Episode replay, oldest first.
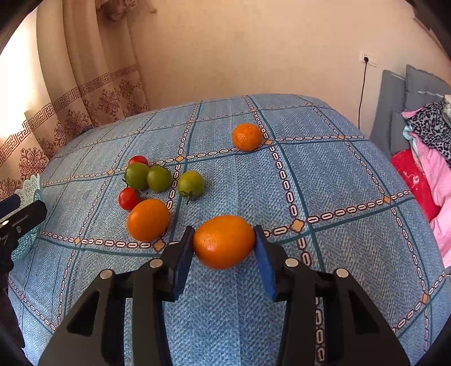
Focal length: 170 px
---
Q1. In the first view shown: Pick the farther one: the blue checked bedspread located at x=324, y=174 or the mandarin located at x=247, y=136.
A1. mandarin

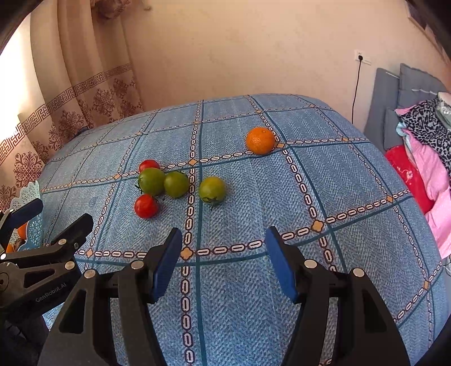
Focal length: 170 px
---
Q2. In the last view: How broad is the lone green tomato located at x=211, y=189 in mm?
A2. 29

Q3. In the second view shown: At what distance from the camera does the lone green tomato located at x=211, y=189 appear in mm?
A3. 172

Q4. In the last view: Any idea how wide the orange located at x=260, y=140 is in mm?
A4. 41

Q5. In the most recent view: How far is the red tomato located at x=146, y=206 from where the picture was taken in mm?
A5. 169

